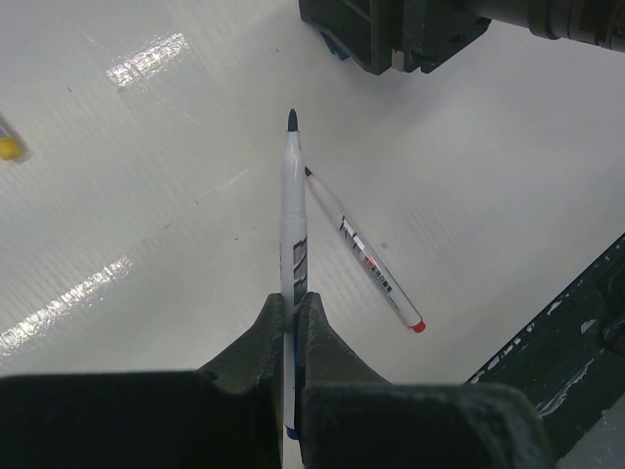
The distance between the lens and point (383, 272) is 243 mm.
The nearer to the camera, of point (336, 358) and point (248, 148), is point (336, 358).
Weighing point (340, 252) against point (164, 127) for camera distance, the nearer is point (164, 127).
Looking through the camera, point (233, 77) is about 215 mm away.
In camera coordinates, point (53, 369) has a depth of 198 mm.
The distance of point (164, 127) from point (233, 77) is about 48 mm.
